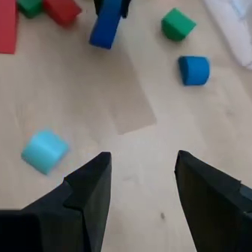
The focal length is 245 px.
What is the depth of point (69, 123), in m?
0.254
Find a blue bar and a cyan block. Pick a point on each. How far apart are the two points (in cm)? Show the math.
Blue bar: pixel (108, 22), depth ≈ 25.5 cm
Cyan block: pixel (45, 151), depth ≈ 22.2 cm
Difference across the image ≈ 14.1 cm
Depth difference = 25.5 - 22.2 = 3.3 cm
Straight-line distance = √(difference across the image² + depth difference²) = √(14.1² + 3.3²) = 14.5 cm
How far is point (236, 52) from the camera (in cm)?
34.4
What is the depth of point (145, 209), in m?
0.241
